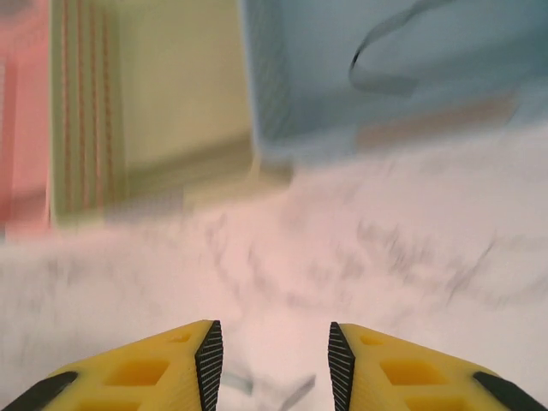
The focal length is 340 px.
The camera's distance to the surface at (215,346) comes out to 4 inches.
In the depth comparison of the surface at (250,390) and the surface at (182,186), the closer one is the surface at (250,390).
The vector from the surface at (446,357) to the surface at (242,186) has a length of 7 inches.
